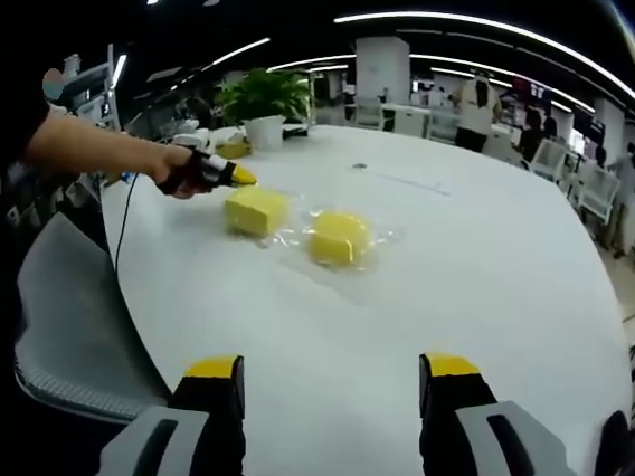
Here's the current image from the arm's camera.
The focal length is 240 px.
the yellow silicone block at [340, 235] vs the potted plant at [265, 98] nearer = The yellow silicone block
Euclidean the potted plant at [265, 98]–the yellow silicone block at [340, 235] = 683mm
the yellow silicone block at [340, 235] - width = 72mm
